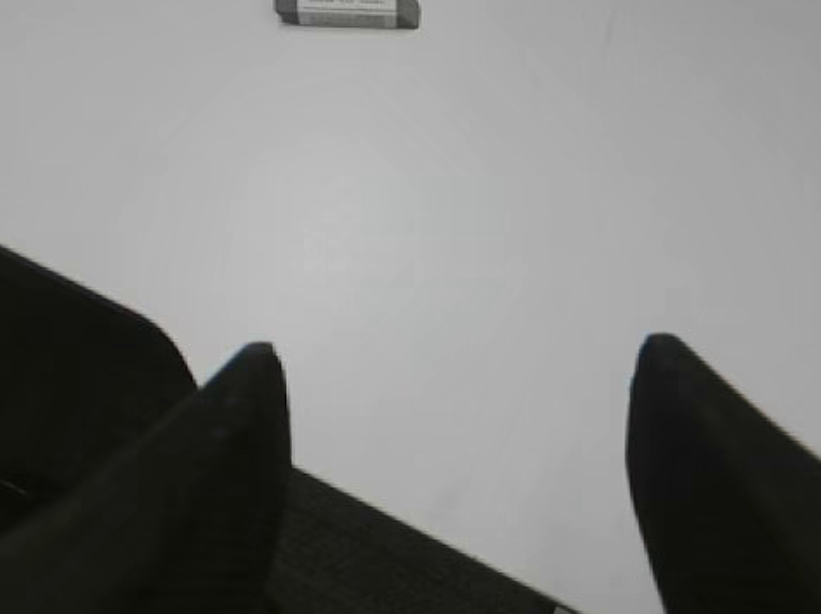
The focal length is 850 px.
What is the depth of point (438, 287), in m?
0.339
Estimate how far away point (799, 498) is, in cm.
7.9
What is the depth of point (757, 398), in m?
0.330
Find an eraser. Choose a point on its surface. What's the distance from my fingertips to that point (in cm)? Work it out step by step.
Where the fingertips would meet: at (466, 406), depth ~ 12.1 cm
Eraser: at (302, 4), depth ~ 37.7 cm
Ahead = object depth - fingertip depth = 37.7 - 12.1 = 25.6 cm
Right of the fingertips ~ -7.5 cm
Down from the fingertips ~ -12.5 cm
Distance = sqrt(ahead**2 + right**2 + down**2) = sqrt(25.6**2 + (-7.5)**2 + (-12.5)**2) = 29.5 cm
